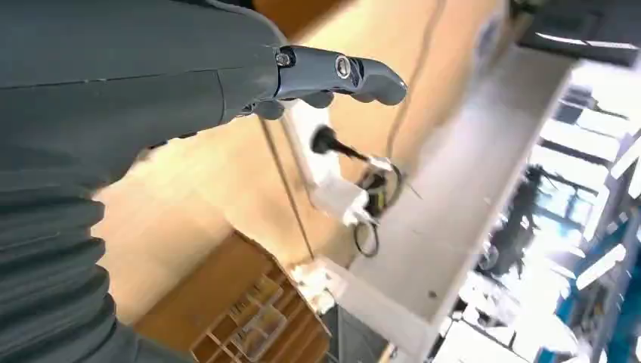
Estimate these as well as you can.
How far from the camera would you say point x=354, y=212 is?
18.4 inches.
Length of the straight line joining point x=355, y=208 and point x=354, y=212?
0.4 inches.
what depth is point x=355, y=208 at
18.1 inches.
